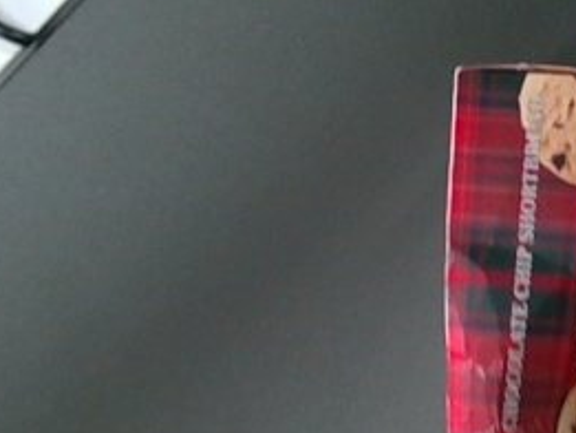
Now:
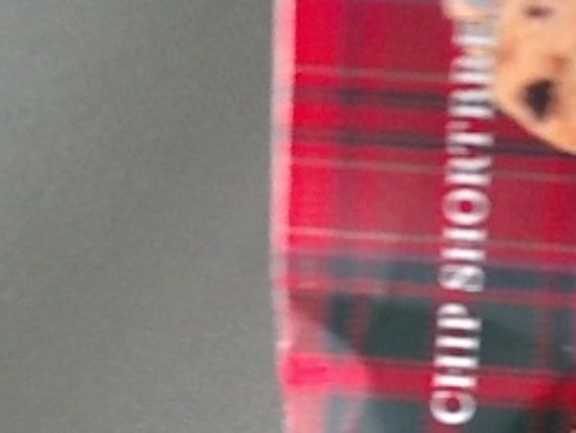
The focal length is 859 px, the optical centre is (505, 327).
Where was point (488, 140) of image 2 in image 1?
[537, 178]
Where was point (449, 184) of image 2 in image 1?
[521, 196]
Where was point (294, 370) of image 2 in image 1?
[452, 275]
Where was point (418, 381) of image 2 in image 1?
[507, 279]
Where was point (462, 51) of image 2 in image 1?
[527, 141]
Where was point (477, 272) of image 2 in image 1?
[532, 234]
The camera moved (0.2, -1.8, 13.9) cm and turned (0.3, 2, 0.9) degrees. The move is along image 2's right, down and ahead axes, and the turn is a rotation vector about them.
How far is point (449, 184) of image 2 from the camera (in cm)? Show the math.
Same point in image 1: (521, 196)
Lens distortion: small
Corrected for the turn = (521, 196) rotated by (-0.3, -2, -0.9) degrees = (489, 201)
Shift in x = 489 - 449 = 40 px
Pixels from centre = 489 - 505 = -16 px
Depth = (focal length * move right - pixels from centre * move ahead) / shift = (859 * 0.2 - (-16) * 13.9) / 40 = (171.8 - (-222.4)) / 40 = 394.2 / 40 = 9.9 cm
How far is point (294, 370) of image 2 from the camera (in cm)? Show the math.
Same point in image 1: (452, 275)
Lens distortion: small
Corrected for the turn = (452, 275) rotated by (-0.3, -2, -0.9) degrees = (421, 280)
Shift in x = 421 - 294 = 127 px
Pixels from centre = 421 - 505 = -84 px
Depth = (focal length * move right - pixels from centre * move ahead) / shift = (859 * 0.2 - (-84) * 13.9) / 127 = (171.8 - (-1167.6)) / 127 = 1339.4 / 127 = 10.5 cm
